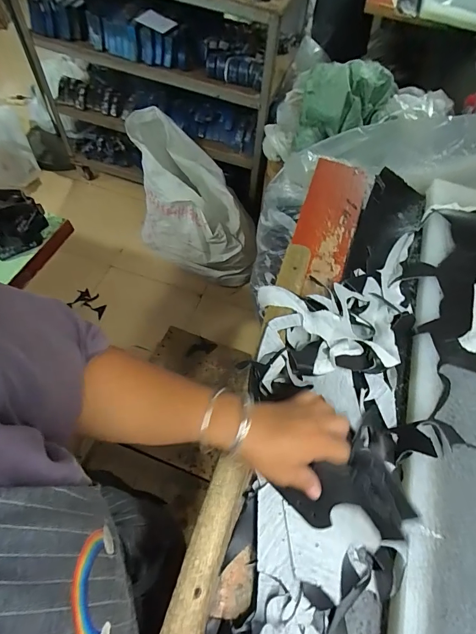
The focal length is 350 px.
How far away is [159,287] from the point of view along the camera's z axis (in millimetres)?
1817

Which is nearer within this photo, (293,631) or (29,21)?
(293,631)

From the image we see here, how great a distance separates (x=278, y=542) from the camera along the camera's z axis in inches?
15.13

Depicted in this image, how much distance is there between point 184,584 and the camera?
1.113 feet

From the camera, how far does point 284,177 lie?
37.61 inches

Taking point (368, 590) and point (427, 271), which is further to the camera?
point (427, 271)

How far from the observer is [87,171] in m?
1.932

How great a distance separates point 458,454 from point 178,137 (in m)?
1.535

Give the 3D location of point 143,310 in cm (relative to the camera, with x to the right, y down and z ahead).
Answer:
(-48.3, -3.3, 187.3)

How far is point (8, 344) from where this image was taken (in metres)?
0.243

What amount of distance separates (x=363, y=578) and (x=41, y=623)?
0.349 metres

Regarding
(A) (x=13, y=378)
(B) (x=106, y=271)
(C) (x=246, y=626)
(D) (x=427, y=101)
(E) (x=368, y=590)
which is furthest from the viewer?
(B) (x=106, y=271)

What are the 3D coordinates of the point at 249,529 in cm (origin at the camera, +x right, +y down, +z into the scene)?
(1.4, 24.1, 39.6)

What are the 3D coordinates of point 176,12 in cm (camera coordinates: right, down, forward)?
(-20.7, -105.3, 125.3)

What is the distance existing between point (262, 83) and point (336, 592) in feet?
5.161

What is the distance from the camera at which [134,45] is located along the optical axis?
135.3 centimetres

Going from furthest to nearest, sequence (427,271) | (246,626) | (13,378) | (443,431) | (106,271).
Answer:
(106,271) → (427,271) → (443,431) → (246,626) → (13,378)

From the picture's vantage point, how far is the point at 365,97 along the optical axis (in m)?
1.274

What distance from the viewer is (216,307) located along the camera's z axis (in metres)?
1.832

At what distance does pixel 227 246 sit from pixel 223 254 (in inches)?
1.97

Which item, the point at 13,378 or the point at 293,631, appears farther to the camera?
the point at 293,631

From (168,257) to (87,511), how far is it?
1.551 meters

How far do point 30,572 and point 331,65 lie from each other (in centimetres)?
157.0
